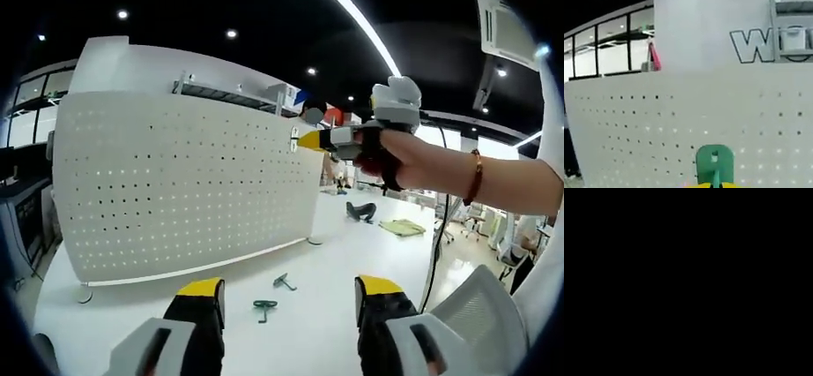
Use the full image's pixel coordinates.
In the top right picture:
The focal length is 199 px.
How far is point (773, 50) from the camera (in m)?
2.53
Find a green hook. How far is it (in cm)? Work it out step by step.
Position in the image: (714, 164)
Opposite edges: (696, 171), (733, 171)
Span in the image = 733 - 696 = 37 px
Physical span ≈ 2.4 cm
Distance = focal length · physical span / span in the image = 199 · 2.4 / 37 = 12.9 cm
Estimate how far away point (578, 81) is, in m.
0.36
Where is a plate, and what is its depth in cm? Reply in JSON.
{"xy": [789, 131], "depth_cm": 24.7}
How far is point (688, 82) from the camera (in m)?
0.28
